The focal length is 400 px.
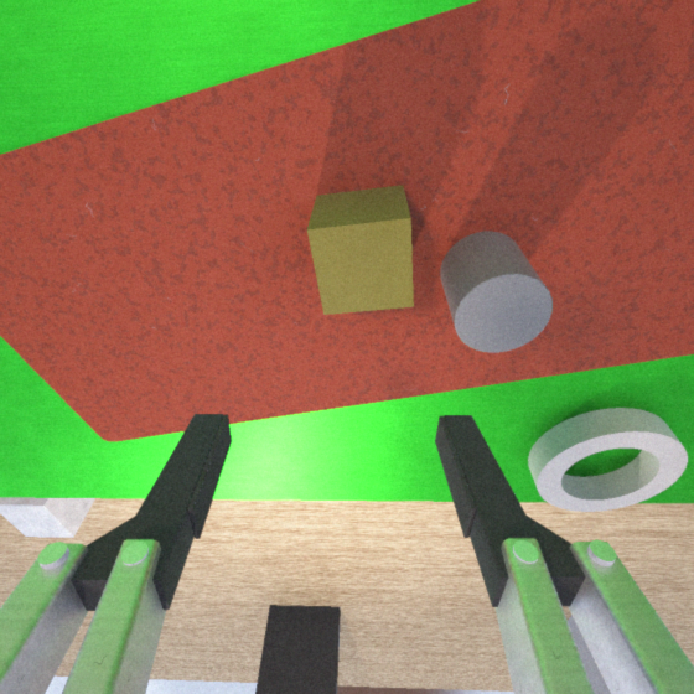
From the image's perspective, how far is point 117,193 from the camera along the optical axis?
0.228 m

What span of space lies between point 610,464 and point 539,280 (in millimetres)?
266

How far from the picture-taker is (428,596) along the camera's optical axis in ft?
7.496

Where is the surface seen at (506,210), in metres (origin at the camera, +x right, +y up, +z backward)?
(0.089, 0.077, -0.226)

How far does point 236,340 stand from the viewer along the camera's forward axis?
0.292m

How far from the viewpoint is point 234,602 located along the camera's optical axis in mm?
2445

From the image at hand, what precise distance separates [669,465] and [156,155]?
0.430 m

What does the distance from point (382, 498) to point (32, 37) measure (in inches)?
16.55

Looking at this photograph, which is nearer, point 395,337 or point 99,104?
point 99,104

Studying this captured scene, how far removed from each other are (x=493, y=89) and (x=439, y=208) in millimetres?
60

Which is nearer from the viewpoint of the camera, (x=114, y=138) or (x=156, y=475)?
(x=114, y=138)

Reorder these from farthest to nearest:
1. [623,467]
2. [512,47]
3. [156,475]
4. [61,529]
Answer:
1. [61,529]
2. [156,475]
3. [623,467]
4. [512,47]

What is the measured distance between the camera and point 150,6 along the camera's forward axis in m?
0.177

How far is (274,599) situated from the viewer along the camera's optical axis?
2.387 meters

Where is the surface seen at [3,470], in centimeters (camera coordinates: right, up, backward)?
(-34.9, -12.5, -40.9)

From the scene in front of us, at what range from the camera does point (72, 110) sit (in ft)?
0.667

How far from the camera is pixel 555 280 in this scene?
25.3 cm
